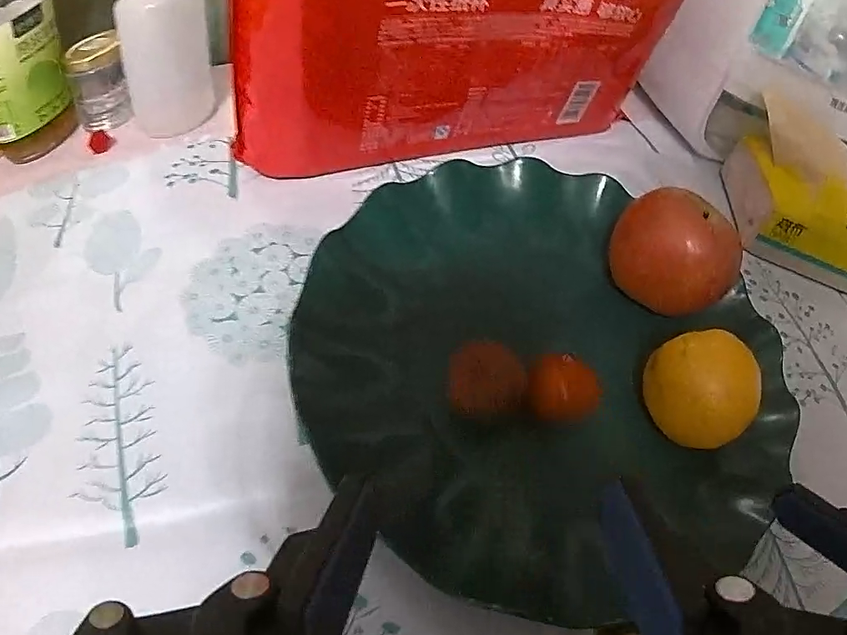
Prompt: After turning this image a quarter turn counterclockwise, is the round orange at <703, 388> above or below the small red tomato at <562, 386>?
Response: above

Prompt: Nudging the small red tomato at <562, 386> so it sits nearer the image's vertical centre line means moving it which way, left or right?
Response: left

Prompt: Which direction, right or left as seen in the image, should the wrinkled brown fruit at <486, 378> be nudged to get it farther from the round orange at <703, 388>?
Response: left

